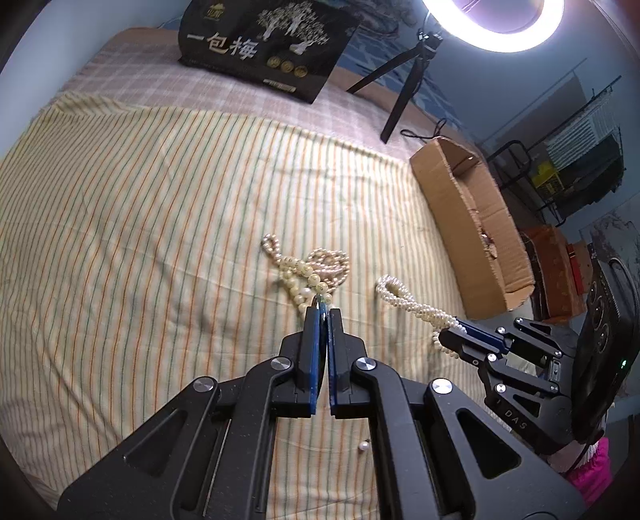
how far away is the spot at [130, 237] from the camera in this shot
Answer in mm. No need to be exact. 151 mm
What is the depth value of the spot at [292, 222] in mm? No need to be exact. 222 mm
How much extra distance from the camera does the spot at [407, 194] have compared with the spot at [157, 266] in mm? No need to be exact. 155 mm
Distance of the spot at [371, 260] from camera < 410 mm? yes
